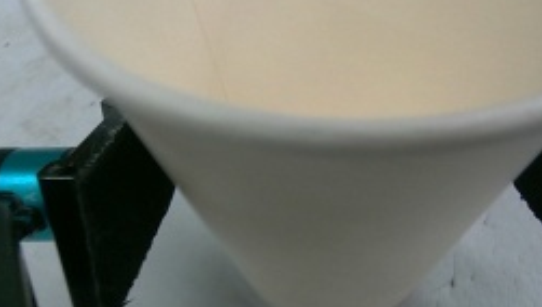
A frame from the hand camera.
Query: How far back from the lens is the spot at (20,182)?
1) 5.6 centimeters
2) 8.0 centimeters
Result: 2
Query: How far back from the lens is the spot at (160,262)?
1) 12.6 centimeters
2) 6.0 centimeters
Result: 1
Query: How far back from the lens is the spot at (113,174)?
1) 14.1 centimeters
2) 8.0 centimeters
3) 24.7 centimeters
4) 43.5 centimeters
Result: 2
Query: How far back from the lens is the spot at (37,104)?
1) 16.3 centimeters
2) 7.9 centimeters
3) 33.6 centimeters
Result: 1
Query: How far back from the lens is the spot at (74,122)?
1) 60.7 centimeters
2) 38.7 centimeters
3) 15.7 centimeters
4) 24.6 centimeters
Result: 3
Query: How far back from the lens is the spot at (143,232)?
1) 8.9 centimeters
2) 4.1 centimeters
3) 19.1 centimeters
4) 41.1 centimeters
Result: 1
